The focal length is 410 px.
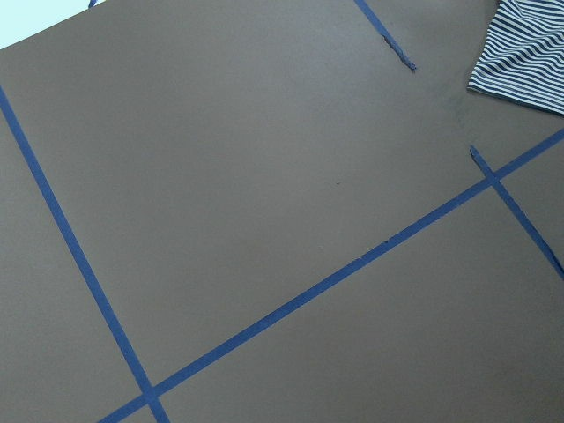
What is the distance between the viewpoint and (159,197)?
1.371ft

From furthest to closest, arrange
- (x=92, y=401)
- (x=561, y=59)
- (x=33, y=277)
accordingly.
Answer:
(x=561, y=59) → (x=33, y=277) → (x=92, y=401)

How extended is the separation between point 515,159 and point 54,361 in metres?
0.505

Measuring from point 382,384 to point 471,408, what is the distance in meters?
0.085

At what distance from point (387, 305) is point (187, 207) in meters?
0.221

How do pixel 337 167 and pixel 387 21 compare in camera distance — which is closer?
pixel 337 167

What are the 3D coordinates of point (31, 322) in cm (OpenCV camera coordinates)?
(-23.7, 10.2, 38.5)

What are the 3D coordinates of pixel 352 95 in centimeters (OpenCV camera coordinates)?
(7.7, -13.0, 45.2)

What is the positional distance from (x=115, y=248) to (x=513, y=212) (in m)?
0.407

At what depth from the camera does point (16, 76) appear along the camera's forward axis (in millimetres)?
444

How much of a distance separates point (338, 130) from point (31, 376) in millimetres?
383

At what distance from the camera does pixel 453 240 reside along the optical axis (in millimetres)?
417

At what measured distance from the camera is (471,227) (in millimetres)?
421

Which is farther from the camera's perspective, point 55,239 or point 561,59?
point 561,59

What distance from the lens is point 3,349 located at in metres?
0.379

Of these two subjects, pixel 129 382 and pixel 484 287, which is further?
pixel 484 287

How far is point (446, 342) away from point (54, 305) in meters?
0.377

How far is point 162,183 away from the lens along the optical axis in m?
0.421

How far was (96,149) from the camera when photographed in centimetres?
42.8

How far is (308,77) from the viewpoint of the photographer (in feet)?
1.493

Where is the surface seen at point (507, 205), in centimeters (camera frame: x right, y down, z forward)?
(23.5, -0.8, 42.8)

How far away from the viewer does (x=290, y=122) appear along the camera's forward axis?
44.2cm

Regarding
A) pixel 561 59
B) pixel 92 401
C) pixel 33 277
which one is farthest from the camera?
pixel 561 59
